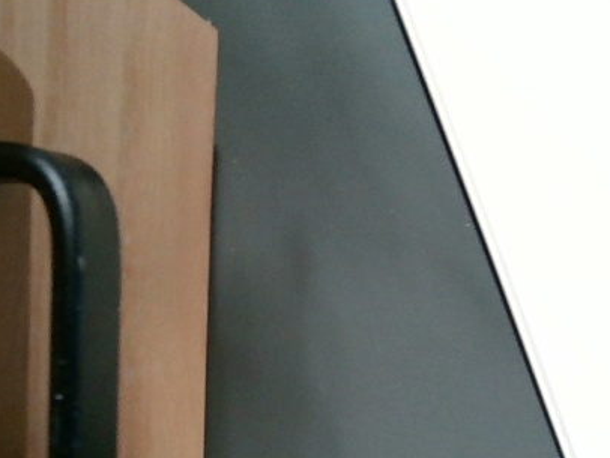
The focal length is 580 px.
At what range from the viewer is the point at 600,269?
0.321 m

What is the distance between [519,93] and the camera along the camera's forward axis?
13.39 inches

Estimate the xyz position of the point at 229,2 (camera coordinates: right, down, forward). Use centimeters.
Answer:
(-5.2, -15.5, 41.2)

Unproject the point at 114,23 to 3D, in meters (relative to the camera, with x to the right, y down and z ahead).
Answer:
(-0.058, -0.062, 0.182)

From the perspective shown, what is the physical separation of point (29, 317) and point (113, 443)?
4.7 cm

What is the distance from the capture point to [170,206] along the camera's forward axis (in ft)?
0.668

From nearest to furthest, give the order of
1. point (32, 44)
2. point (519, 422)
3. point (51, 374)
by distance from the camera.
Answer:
point (51, 374), point (32, 44), point (519, 422)

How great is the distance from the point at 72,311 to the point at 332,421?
0.299m

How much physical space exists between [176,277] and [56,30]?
86mm

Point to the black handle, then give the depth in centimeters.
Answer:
(80, 370), 10.6 centimeters

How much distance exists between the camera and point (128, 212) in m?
0.182

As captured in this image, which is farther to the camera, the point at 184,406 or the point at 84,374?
the point at 184,406

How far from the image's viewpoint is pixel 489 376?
13.49 inches

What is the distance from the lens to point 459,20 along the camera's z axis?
1.158ft

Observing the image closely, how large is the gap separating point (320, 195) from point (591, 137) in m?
0.164

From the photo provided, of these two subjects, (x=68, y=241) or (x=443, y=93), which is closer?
(x=68, y=241)

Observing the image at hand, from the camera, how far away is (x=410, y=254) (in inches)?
14.25

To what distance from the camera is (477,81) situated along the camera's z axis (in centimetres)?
34.8
